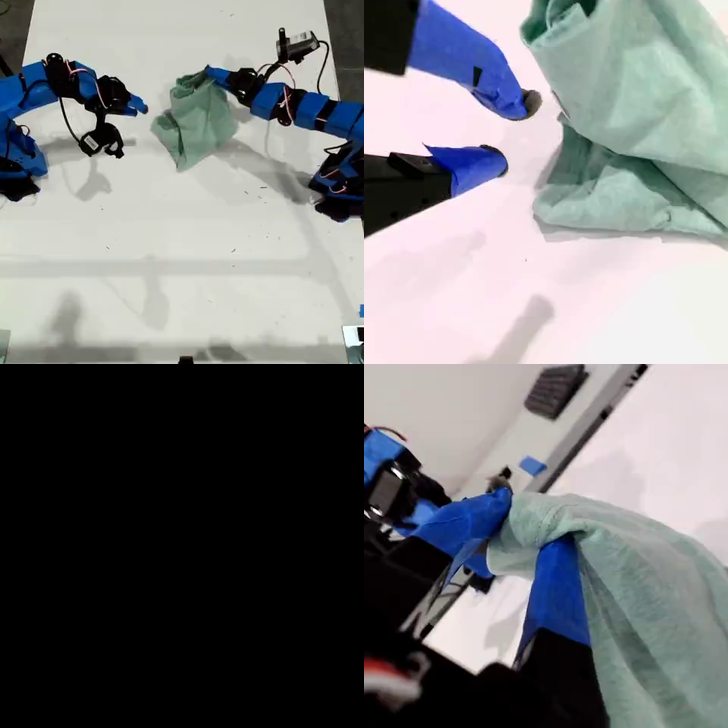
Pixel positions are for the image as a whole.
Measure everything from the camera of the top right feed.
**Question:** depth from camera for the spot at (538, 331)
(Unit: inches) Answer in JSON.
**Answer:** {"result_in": 5.5}

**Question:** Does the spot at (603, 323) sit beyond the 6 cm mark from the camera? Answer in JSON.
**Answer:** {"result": true}

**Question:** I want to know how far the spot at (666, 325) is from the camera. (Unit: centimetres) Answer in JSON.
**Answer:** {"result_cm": 12.1}

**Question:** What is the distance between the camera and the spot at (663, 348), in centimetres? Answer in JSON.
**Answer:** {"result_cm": 11.7}

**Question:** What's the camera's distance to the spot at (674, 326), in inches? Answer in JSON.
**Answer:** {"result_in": 4.7}

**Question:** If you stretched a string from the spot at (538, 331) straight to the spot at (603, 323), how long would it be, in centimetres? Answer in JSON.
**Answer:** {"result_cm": 3.1}

